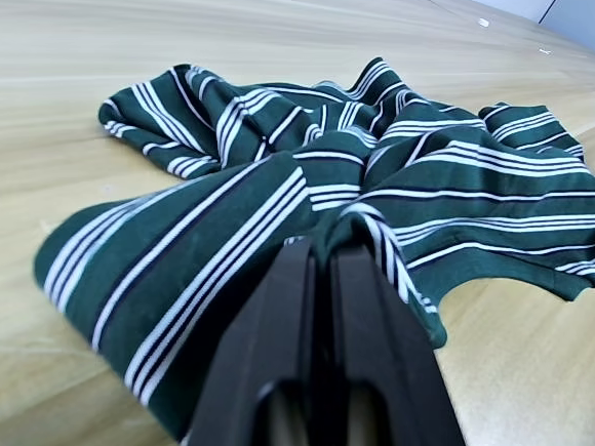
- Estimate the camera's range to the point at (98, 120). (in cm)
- It's roughly 16.2cm from the lens.
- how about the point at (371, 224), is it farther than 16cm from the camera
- no
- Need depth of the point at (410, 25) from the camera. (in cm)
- I'd estimate 49.4cm.
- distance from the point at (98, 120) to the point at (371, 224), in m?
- roughly 0.152m
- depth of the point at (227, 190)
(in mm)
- About 103mm from the camera.
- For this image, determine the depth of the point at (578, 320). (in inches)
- Somewhere near 6.9in.
